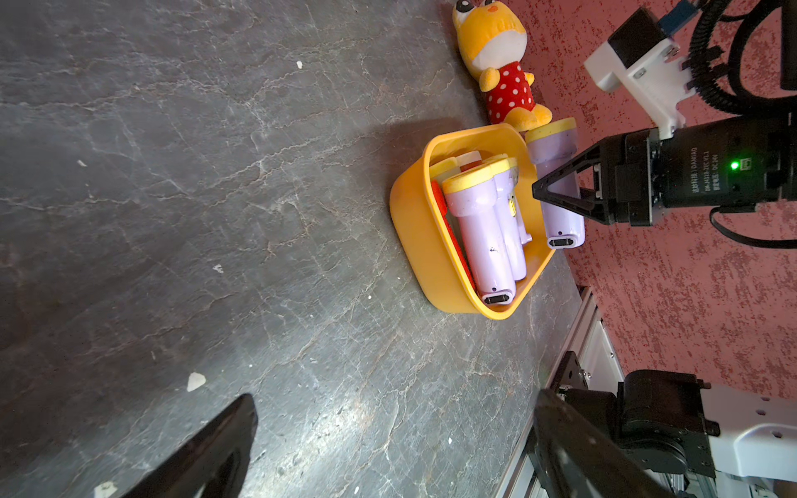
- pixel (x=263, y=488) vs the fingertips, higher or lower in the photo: lower
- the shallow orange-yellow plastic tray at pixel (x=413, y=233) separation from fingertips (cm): 16.6
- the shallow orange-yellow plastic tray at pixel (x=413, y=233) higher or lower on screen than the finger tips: higher
